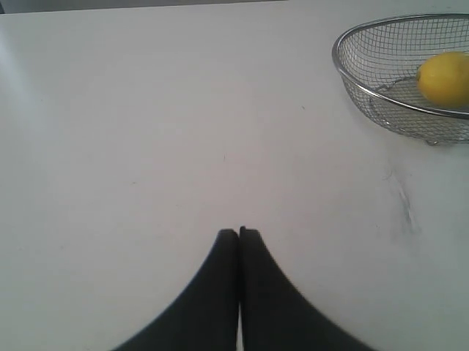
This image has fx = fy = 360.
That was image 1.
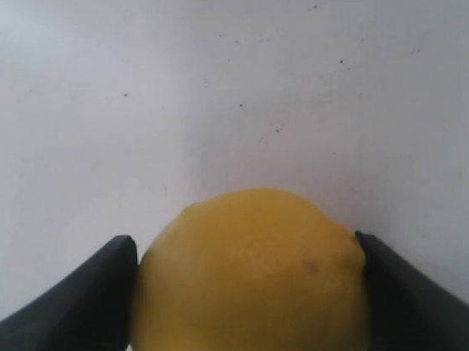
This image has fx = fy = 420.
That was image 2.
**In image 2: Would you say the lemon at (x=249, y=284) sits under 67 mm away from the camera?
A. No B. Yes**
A

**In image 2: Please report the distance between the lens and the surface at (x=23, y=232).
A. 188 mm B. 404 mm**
A

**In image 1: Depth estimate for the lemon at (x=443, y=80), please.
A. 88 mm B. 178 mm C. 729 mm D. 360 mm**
D

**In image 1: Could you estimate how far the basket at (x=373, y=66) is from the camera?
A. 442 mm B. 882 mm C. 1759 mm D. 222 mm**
A

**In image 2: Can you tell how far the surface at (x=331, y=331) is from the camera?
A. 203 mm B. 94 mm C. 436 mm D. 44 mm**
B

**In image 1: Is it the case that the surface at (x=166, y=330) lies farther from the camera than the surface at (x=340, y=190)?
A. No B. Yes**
A

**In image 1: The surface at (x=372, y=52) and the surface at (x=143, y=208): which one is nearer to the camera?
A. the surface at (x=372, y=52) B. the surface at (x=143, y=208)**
B

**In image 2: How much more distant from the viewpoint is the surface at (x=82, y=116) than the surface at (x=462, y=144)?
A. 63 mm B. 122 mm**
A

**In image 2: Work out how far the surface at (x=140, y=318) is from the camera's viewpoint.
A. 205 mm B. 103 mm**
B

